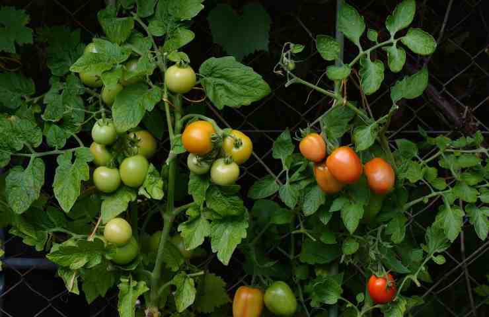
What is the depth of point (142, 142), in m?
1.818
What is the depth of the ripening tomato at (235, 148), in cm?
172.1
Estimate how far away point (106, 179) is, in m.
1.779
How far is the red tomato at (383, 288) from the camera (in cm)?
183.8
